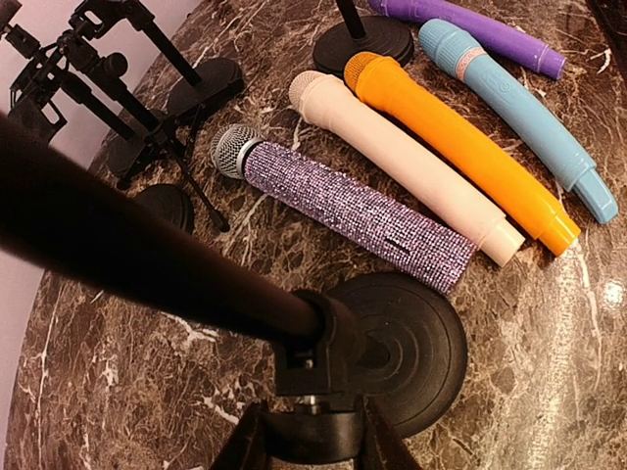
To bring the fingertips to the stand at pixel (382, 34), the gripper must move 77 mm right, 157 mm up and 301 mm forward.
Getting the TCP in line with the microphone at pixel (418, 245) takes 64 mm right and 4 mm up.
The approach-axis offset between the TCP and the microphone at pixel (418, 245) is 112 mm.
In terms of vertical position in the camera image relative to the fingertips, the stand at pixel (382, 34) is further up.
